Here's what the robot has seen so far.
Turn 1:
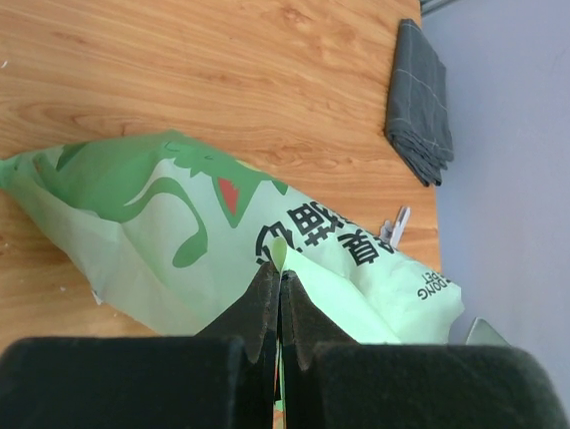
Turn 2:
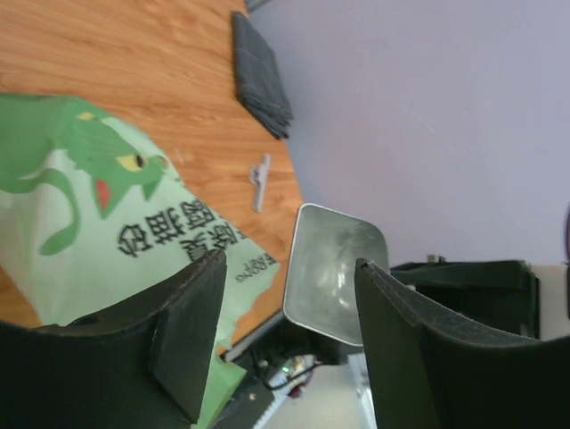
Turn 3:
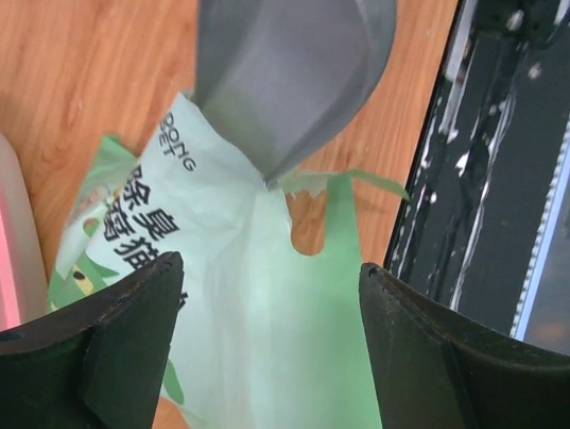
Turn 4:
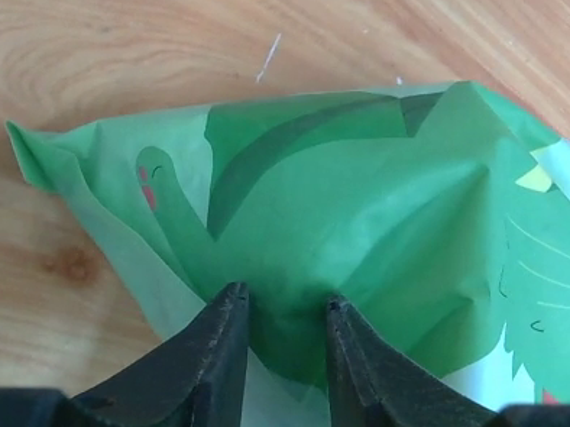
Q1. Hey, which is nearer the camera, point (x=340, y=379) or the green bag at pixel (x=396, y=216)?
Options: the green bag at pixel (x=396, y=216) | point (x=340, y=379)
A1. point (x=340, y=379)

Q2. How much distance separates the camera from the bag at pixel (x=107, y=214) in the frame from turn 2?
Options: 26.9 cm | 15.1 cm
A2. 26.9 cm

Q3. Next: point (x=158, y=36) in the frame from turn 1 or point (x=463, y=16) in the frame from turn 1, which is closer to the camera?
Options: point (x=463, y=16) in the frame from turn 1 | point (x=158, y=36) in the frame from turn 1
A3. point (x=158, y=36) in the frame from turn 1

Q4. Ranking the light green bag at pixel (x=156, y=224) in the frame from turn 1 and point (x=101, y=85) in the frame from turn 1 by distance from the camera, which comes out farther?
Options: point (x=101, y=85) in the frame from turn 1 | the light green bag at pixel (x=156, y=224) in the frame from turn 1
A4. point (x=101, y=85) in the frame from turn 1

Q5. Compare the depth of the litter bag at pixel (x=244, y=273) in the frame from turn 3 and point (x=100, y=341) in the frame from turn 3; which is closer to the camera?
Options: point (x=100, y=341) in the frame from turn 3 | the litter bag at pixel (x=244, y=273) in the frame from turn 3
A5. point (x=100, y=341) in the frame from turn 3

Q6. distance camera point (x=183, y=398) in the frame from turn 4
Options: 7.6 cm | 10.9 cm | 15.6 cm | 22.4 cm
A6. 7.6 cm

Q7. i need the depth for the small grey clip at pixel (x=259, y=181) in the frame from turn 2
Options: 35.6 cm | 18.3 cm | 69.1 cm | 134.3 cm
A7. 69.1 cm

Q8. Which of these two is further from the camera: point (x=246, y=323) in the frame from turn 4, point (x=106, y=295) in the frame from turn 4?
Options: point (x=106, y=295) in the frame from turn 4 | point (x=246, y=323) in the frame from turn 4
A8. point (x=106, y=295) in the frame from turn 4

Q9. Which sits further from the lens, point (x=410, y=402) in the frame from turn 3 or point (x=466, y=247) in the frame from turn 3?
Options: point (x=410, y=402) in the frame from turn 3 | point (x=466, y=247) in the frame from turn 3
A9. point (x=466, y=247) in the frame from turn 3

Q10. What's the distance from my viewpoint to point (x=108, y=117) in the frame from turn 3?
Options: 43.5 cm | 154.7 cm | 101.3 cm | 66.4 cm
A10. 43.5 cm

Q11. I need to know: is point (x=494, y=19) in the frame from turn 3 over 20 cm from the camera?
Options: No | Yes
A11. Yes

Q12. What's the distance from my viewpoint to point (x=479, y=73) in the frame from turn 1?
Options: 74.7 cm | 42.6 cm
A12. 74.7 cm

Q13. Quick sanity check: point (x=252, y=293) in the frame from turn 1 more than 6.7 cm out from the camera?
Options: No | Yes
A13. Yes

